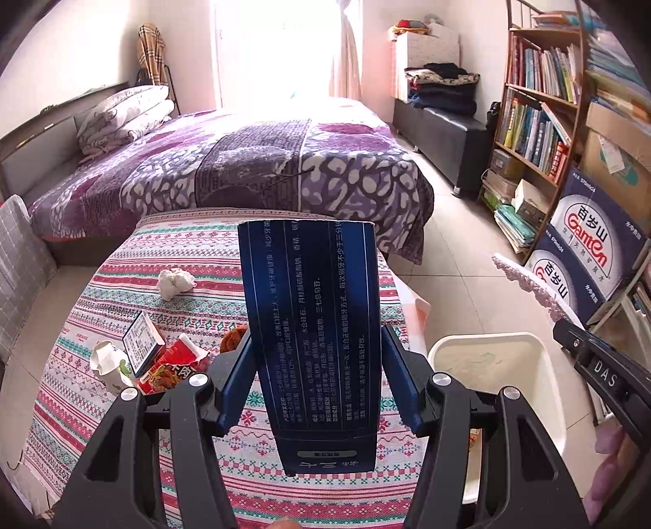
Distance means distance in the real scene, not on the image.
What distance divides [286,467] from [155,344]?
0.21 metres

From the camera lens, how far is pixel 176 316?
320mm

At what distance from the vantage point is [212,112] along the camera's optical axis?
1.44 m

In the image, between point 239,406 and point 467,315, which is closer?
point 239,406

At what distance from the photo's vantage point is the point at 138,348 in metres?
0.24

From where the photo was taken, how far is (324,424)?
0.10 meters

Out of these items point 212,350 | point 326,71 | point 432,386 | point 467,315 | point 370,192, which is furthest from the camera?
point 326,71

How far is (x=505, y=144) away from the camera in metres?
0.80

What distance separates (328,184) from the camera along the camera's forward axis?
0.52 m

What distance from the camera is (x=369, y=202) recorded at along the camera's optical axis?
0.52 meters

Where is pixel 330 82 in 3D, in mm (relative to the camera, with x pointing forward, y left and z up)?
(1834, -87, 1717)

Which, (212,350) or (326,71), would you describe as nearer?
(212,350)

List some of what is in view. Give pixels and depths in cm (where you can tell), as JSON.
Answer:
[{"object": "white plastic bin", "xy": [541, 366]}, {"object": "tall dark-blue printed carton", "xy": [311, 325], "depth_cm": 10.0}, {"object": "striped-cloth bench", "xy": [203, 252], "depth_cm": 40.1}]

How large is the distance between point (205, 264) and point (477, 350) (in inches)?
17.41

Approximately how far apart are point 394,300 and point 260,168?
40.4 cm

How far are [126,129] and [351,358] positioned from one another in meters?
1.80

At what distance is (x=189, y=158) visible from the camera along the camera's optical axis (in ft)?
1.85

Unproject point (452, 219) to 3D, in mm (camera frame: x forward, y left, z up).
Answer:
(982, -581, 219)
